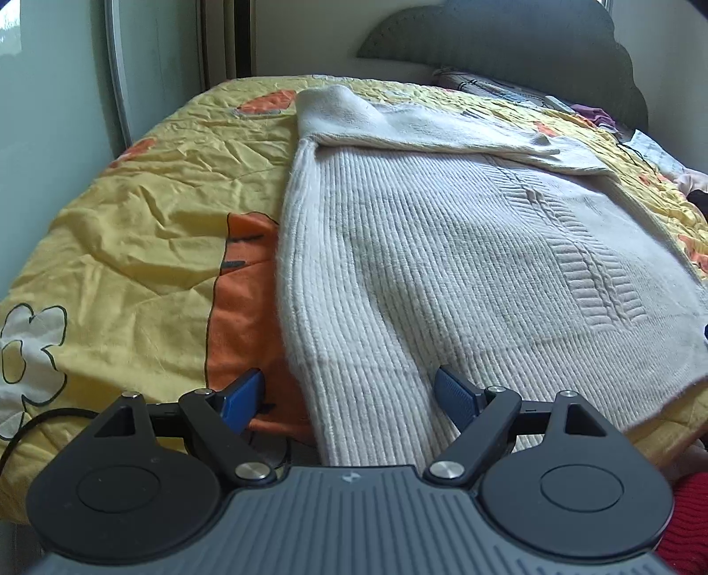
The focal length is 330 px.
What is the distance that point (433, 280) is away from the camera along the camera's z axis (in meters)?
0.197

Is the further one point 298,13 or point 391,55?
point 391,55

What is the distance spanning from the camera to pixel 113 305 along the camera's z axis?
0.566ft

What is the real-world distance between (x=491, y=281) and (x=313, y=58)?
1.580 m

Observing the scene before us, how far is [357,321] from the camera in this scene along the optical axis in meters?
0.170

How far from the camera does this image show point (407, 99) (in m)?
0.580

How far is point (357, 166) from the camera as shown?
306 millimetres

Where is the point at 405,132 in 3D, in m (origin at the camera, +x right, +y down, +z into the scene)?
(0.070, -0.201, 0.378)

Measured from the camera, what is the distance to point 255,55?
44.99 inches

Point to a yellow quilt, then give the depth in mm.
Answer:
(132, 230), 225 mm

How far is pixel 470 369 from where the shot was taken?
15.8 cm

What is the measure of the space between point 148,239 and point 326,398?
7.38 inches

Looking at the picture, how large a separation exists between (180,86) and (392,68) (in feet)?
3.300

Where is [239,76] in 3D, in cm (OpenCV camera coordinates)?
(-48.1, -94.1, 115.5)

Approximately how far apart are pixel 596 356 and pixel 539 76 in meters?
1.978

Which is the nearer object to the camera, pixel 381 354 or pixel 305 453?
pixel 305 453

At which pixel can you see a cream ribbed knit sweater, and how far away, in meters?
(442, 248), 0.219 meters

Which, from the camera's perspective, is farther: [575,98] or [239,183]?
[575,98]

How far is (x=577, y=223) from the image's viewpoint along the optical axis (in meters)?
0.280
